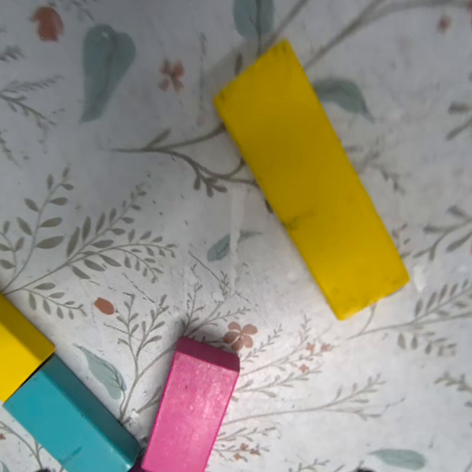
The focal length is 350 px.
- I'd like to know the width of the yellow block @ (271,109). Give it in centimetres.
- 3 centimetres.
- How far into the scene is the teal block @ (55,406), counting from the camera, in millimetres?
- 157 millimetres.
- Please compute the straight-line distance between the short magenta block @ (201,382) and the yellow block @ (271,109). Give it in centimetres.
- 10 centimetres.
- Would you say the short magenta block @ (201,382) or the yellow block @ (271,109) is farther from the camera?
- The short magenta block.
